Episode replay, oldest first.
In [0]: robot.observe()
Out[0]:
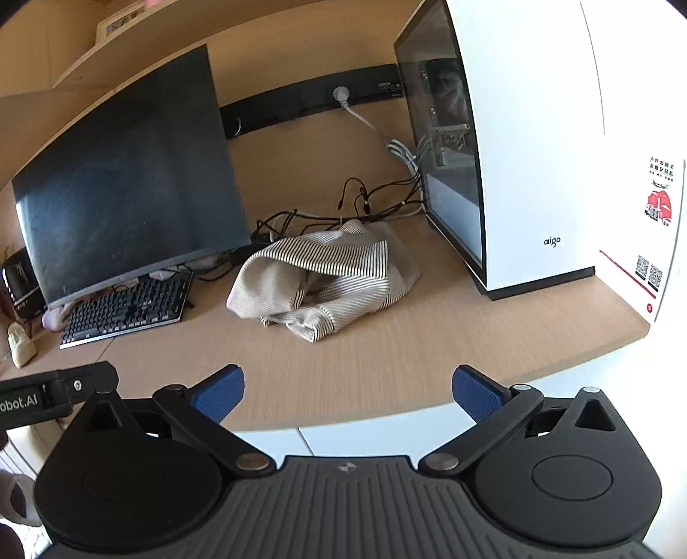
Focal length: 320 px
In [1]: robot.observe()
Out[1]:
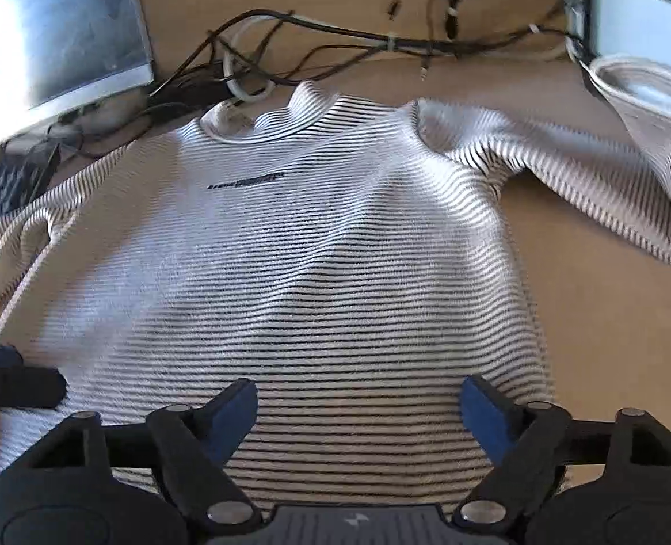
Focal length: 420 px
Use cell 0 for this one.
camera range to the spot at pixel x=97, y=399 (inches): 2.7
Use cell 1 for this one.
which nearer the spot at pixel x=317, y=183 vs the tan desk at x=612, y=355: tan desk at x=612, y=355
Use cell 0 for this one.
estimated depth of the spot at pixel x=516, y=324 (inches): 14.7
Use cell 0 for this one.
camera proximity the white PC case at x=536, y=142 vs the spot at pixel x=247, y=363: white PC case at x=536, y=142
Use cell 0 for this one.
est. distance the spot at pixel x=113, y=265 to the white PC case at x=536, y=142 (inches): 32.3
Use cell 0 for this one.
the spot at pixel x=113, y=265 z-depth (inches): 22.8
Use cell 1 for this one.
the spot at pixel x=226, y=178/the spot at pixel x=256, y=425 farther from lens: spot at pixel x=226, y=178
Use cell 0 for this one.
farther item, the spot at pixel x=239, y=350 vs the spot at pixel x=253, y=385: spot at pixel x=239, y=350
